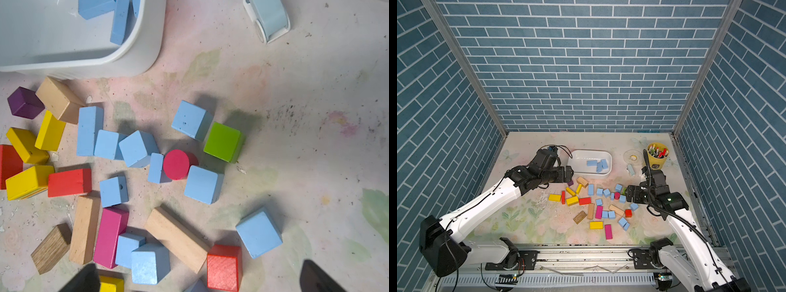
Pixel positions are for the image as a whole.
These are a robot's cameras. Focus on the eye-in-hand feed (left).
How far does the arm still need to advance before the fingertips are even with the red cylinder at [178, 164] (mm)? Just the number.
134
How far does the arm still need to advance before the fingertips are even with the pink bars at [109, 237] (mm)? Just the number.
127
How far does the arm still need to advance before the fingertips are even with the long blue brick at [90, 130] (mm)? Just the number.
203
How far does the arm still need to advance before the fingertips are even with the bare-wood block at [60, 100] (mm)? Just the number.
222
How far does the arm still need to advance before the fingertips are even with the lone blue cube at [259, 233] (mm)? Just the number.
82
If you want to line up with the long blue brick at [90, 130], is it a left or a right move?
left
In which direction and by how much should the end effector translate sideways to align with the lone blue cube at [259, 233] (mm)? Just the number. Use signs: + is right.
56
